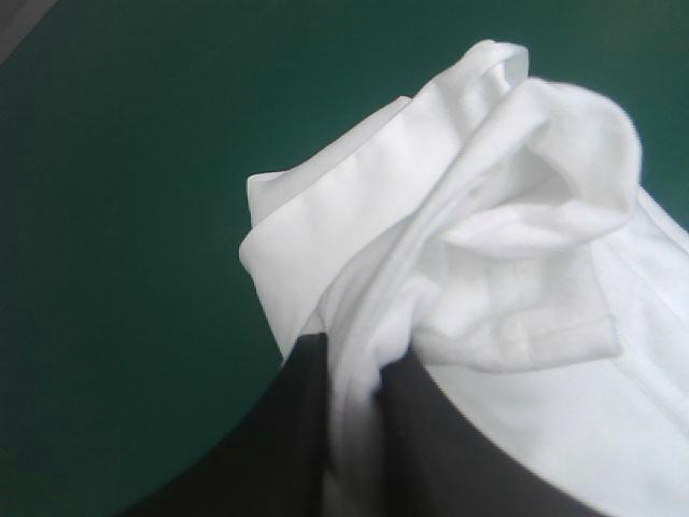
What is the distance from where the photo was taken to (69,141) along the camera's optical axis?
401 mm

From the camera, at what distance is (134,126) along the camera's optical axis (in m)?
0.372

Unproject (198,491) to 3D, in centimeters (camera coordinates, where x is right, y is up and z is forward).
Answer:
(-1.7, -3.1, 6.4)

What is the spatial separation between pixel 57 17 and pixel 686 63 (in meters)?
0.459

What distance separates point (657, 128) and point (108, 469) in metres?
0.328

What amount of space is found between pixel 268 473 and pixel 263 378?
214 millimetres

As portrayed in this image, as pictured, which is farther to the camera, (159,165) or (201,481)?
(159,165)

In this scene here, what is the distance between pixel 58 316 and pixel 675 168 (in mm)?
361

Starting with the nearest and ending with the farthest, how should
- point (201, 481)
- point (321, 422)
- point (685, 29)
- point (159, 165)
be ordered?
point (201, 481)
point (321, 422)
point (685, 29)
point (159, 165)

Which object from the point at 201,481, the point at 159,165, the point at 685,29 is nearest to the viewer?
the point at 201,481

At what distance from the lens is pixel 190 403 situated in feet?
0.957

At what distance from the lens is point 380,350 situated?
0.106 metres

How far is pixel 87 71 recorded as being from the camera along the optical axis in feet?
1.354

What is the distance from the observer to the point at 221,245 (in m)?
0.310

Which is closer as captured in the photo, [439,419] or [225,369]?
[439,419]

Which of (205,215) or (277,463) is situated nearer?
(277,463)

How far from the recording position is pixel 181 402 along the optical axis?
0.967 feet

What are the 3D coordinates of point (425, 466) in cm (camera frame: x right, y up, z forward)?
(1.1, -3.0, 7.0)

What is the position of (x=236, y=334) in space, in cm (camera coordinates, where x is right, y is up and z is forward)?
(-5.8, -5.5, 29.0)

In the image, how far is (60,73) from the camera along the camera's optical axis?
1.406 feet

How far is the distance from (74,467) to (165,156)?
0.196 metres

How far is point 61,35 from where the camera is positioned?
442 mm
